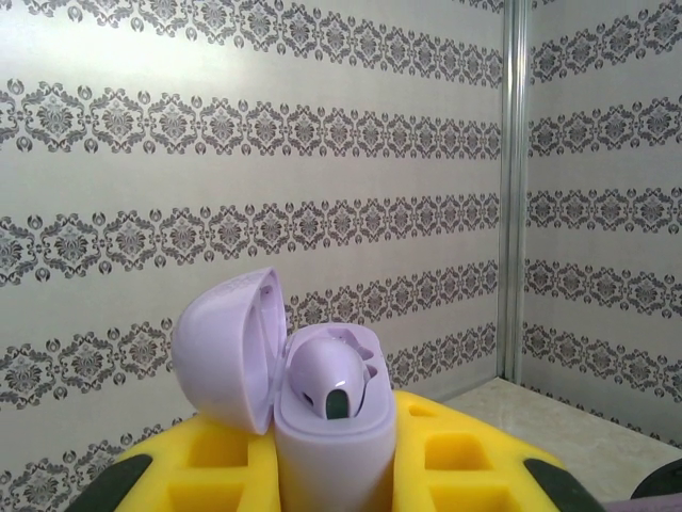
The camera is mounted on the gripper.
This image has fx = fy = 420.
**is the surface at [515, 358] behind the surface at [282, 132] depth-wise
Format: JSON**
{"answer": true}

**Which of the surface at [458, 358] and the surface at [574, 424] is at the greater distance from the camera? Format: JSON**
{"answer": "surface at [458, 358]"}

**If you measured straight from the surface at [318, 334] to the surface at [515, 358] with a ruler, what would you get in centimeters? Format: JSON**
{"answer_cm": 89.4}

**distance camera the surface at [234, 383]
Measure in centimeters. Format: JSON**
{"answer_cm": 6.1}

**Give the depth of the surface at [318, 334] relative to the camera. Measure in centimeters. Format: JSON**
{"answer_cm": 9.3}

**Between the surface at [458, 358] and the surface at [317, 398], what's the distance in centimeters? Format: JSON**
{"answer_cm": 82.2}

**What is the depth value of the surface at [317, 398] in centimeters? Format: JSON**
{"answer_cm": 6.5}

